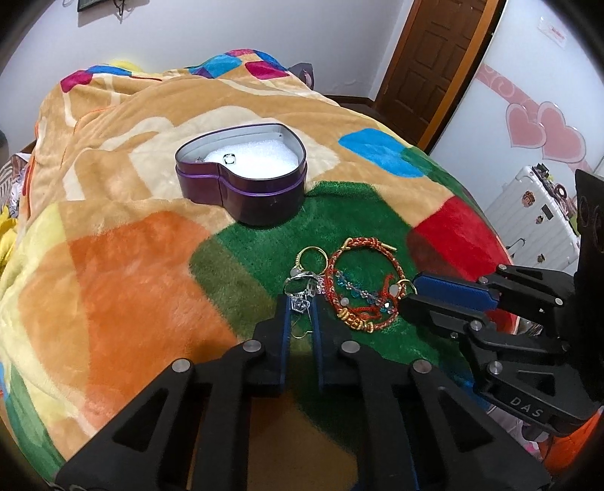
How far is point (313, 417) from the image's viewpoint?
83 mm

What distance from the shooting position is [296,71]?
1.173 metres

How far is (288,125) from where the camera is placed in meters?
0.246

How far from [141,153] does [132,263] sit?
5.49 inches

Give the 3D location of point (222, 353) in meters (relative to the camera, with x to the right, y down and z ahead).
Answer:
(-0.036, 0.049, 0.091)

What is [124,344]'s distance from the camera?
0.225 feet

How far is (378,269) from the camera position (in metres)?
0.145

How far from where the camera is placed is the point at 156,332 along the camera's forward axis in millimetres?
80

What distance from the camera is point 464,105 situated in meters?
0.766

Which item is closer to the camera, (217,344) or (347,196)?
(217,344)

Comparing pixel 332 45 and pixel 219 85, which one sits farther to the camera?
pixel 332 45

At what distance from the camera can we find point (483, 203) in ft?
2.874

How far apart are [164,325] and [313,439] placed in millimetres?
82

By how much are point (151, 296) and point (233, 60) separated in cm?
74.3

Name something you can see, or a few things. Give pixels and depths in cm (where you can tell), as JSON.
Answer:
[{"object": "red braided bracelet", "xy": [362, 280]}, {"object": "white suitcase", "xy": [536, 212]}, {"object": "brown door", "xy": [434, 57]}, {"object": "silver earring", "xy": [300, 298], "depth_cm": 12.6}, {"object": "purple heart-shaped tin", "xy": [242, 181], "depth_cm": 13.0}, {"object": "colourful blanket", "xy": [132, 272], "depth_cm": 10.0}]

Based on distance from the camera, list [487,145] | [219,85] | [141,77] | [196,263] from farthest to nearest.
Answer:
[487,145] → [141,77] → [219,85] → [196,263]

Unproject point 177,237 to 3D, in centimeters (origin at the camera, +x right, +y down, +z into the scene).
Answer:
(-8.1, -0.4, 13.5)

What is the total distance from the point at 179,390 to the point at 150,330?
0.038 m
